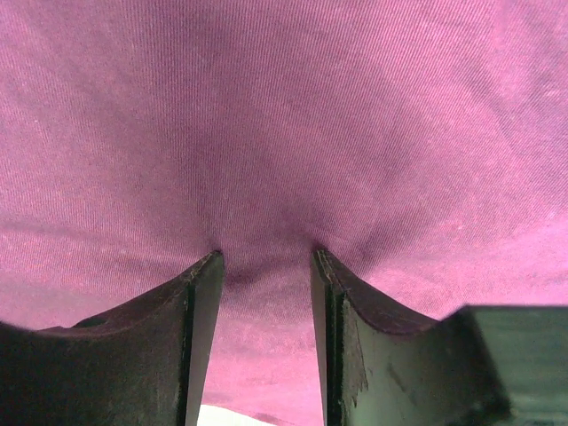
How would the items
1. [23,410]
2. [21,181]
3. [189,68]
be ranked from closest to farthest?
[23,410], [189,68], [21,181]

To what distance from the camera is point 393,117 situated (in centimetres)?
10.6

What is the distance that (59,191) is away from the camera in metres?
0.121

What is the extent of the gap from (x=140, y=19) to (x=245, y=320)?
0.461 ft

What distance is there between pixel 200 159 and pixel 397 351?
87mm

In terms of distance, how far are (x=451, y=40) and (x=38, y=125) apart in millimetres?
120

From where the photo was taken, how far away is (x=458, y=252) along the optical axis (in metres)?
0.148

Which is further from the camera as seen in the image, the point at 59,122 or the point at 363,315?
the point at 59,122

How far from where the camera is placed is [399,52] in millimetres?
93

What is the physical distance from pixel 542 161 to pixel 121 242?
0.515ft

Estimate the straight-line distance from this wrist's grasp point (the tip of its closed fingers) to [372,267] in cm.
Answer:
4.7

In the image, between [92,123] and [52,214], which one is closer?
[92,123]

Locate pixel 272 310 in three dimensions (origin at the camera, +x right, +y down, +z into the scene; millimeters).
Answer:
(-6, 47, 175)

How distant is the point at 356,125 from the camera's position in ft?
0.352

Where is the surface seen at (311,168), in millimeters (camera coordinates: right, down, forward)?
(9, -16, 118)

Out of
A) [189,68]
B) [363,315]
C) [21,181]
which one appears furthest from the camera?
[21,181]

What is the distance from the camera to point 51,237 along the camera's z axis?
136mm

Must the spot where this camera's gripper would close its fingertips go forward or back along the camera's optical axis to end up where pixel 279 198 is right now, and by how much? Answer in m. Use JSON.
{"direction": "back", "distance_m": 0.023}

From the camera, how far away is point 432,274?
0.158 meters

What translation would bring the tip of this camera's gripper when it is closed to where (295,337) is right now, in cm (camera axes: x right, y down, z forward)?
(1.4, 5.1, 4.4)

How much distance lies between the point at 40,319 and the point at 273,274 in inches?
4.86

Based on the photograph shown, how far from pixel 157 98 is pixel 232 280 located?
0.281 ft

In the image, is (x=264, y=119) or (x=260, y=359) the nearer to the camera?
(x=264, y=119)

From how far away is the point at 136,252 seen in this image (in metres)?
0.144

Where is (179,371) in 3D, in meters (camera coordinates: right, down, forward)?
(-0.025, 0.037, 0.084)

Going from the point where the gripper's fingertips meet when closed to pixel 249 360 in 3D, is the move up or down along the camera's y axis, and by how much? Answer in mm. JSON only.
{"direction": "down", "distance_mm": 71}

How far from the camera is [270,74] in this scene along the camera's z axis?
0.096 m
